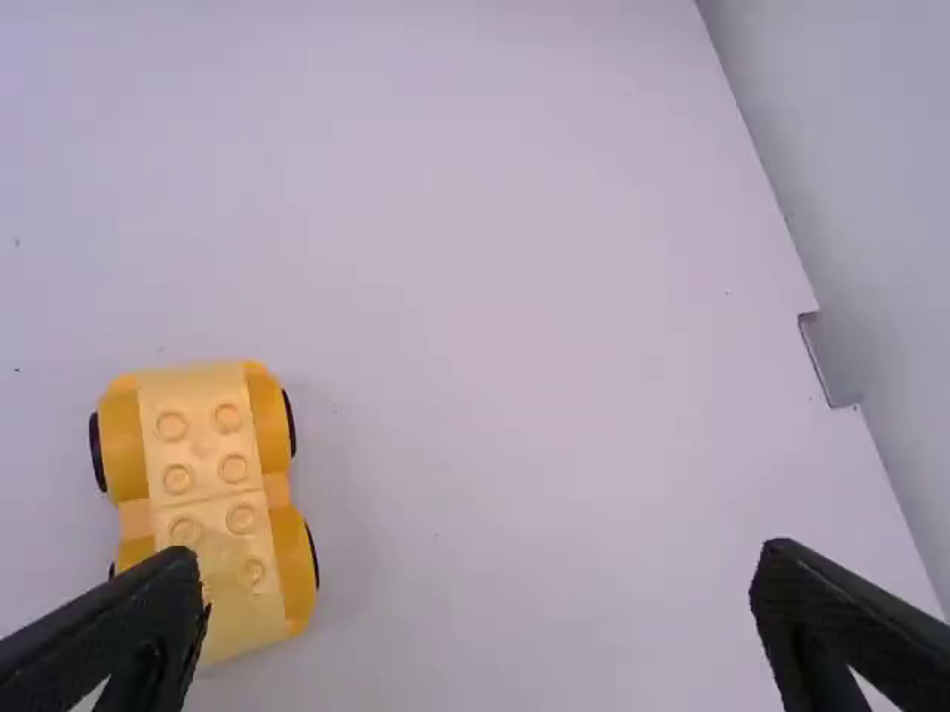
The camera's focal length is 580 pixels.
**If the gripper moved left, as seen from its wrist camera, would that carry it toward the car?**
yes

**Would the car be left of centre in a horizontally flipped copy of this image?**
no

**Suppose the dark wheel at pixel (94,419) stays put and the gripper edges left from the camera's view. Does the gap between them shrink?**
yes

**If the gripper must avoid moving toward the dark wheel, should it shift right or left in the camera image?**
right

